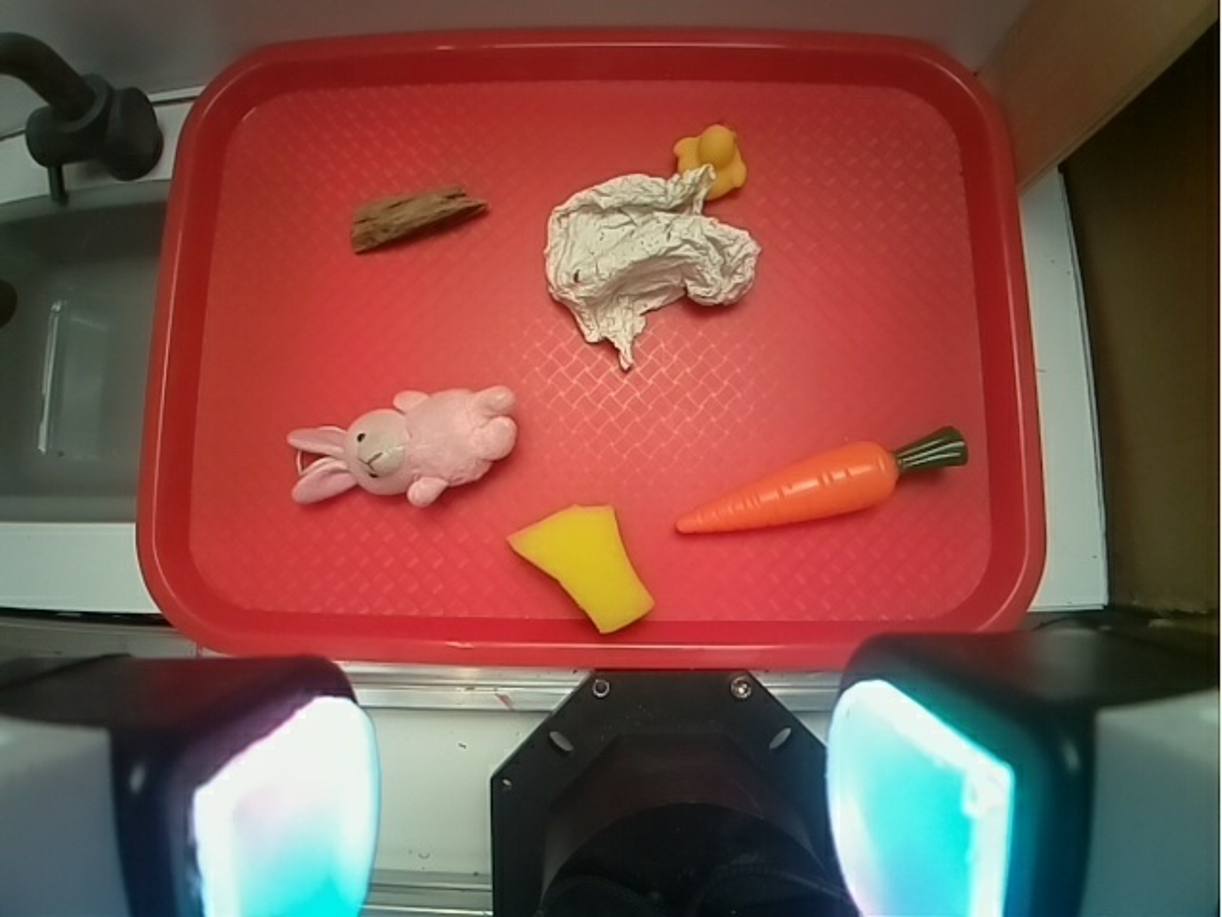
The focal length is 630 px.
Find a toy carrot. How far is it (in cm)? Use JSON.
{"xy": [814, 490], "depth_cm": 26.6}
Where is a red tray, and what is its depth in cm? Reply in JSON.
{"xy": [860, 306], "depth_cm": 29.3}
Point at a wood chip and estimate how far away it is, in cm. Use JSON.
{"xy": [415, 216], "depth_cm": 29.2}
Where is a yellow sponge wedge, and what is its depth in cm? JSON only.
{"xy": [583, 564], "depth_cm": 26.4}
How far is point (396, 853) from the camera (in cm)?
28.2
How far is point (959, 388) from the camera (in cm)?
29.0
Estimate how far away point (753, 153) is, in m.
0.30
